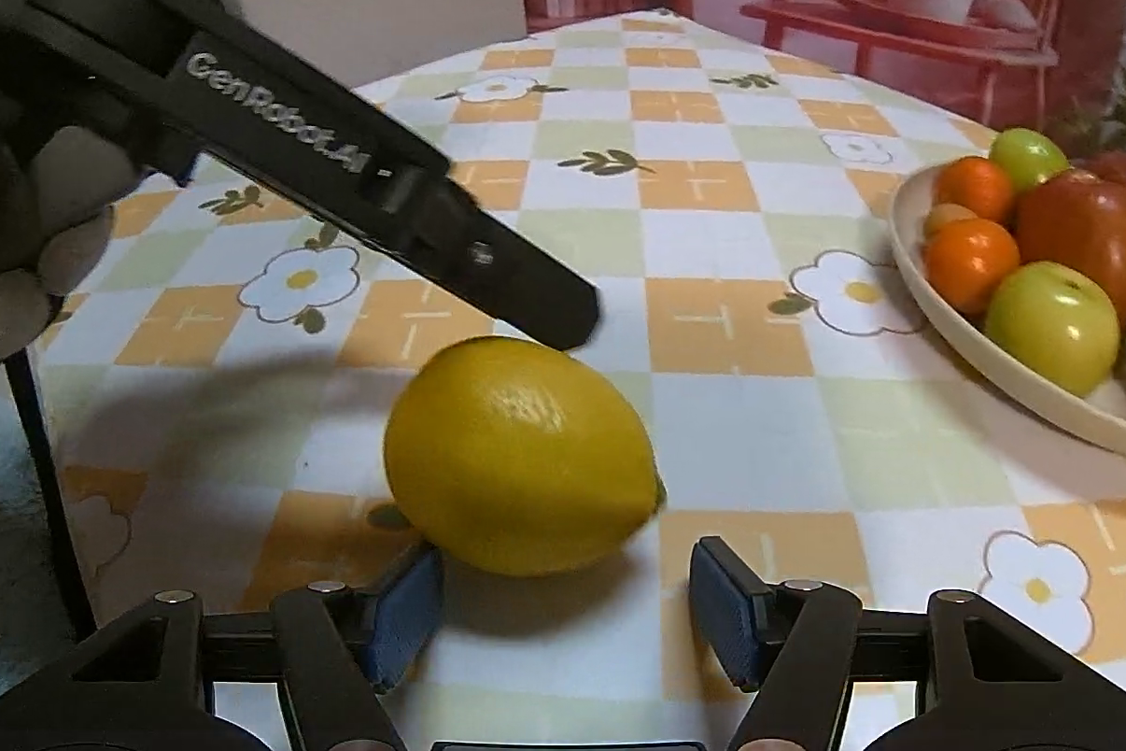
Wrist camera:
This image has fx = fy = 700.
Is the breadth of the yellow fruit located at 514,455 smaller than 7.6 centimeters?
Yes
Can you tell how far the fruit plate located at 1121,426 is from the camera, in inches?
It's roughly 6.2 inches from the lens.
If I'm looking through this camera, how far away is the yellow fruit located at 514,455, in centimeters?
The yellow fruit located at 514,455 sits about 12.0 centimeters away.
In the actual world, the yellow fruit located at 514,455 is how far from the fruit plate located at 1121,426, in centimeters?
They're about 17.7 centimeters apart.
